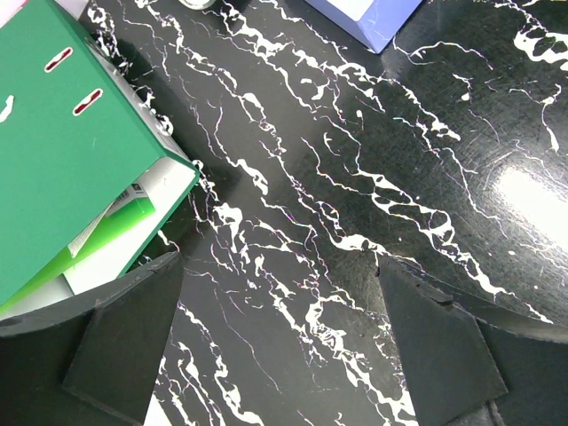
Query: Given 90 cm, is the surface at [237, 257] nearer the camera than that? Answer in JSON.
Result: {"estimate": true}
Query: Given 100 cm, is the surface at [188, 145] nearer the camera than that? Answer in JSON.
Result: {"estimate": true}
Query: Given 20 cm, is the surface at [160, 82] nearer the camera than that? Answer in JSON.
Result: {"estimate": false}
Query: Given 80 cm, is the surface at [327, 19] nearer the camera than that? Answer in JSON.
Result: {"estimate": true}
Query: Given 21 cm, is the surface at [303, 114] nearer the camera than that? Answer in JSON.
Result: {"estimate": false}
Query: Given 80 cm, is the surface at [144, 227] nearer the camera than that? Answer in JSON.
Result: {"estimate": true}
